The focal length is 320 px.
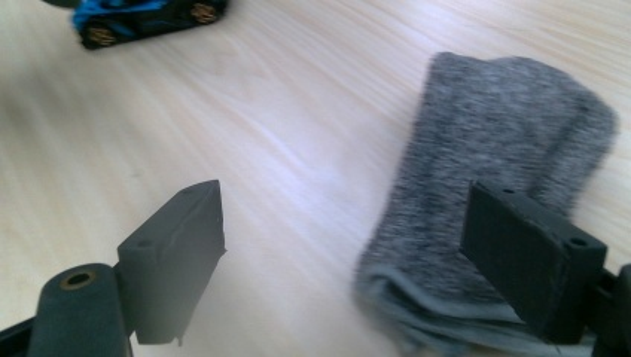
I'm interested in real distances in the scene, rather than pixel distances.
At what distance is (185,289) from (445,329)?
0.096m

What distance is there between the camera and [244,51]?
0.833 ft

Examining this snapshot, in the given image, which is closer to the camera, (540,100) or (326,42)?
(540,100)

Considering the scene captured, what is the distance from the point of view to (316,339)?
0.145m

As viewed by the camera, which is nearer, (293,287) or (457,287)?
(457,287)

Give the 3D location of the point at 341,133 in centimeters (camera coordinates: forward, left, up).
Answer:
(20.1, -1.6, 2.8)

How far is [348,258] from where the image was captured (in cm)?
16.2

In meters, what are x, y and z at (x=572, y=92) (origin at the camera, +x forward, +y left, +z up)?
(0.174, -0.139, 0.046)

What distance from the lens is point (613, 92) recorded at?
0.633ft

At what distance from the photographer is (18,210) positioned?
0.665ft

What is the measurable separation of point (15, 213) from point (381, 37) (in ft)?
0.897

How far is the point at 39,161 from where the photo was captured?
0.727ft

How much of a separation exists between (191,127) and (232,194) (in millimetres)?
65

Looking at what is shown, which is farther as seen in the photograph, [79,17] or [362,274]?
[79,17]

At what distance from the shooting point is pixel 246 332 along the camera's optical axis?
150 mm

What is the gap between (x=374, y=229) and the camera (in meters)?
0.167

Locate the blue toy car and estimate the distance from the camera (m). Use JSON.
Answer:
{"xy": [140, 18], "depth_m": 0.264}

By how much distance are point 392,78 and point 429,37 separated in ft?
0.162
